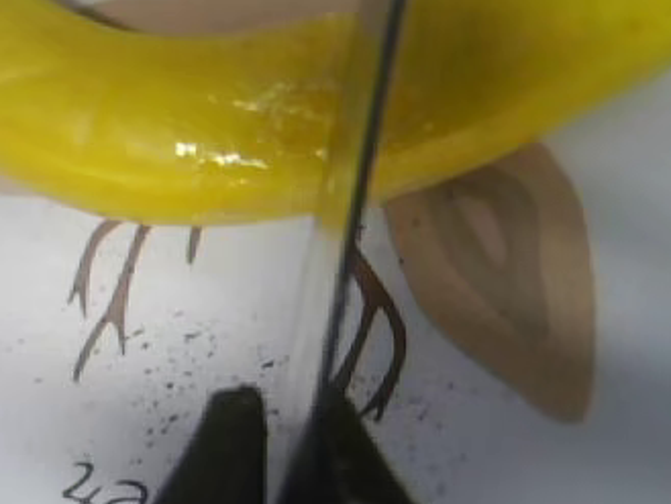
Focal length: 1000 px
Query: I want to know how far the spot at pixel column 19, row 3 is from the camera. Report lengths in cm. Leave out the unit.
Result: 17.2
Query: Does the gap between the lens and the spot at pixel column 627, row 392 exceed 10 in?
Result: No.
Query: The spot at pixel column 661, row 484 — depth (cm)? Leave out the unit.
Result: 20.7
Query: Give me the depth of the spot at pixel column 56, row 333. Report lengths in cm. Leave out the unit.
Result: 20.3
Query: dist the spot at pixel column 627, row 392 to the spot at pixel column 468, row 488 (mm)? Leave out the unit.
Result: 37
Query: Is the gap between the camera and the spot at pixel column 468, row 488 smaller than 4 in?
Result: No.
